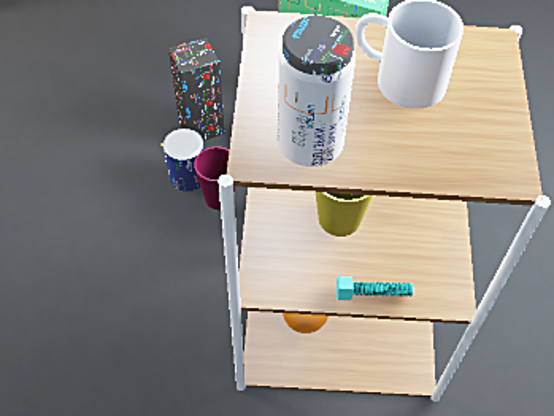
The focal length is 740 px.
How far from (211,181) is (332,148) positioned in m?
0.626

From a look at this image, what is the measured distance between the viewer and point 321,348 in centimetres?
128.2

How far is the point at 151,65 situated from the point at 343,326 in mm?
751

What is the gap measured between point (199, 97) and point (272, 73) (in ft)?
1.998

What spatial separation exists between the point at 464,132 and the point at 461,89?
0.064m

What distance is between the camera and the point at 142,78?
1.648 m

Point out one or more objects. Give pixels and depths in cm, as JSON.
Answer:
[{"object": "bolt", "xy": [369, 288], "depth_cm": 100.0}, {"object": "can", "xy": [183, 157], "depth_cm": 138.9}, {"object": "cup", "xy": [211, 169], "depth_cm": 143.9}, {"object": "mug", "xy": [411, 65], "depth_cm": 77.8}]

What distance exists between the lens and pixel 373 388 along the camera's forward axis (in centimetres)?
124.1

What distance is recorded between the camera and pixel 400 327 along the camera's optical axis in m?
1.305

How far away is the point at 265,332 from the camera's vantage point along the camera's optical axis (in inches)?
51.09

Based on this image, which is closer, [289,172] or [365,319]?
[289,172]

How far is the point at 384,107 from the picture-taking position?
83.0 cm

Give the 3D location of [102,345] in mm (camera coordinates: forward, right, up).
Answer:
(1292, -301, -238)

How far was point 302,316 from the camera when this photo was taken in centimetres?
124.3

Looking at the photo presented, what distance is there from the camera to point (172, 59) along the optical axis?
1.412 m

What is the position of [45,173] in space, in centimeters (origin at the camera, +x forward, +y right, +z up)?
(149.8, -45.8, 6.7)

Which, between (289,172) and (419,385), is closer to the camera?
(289,172)
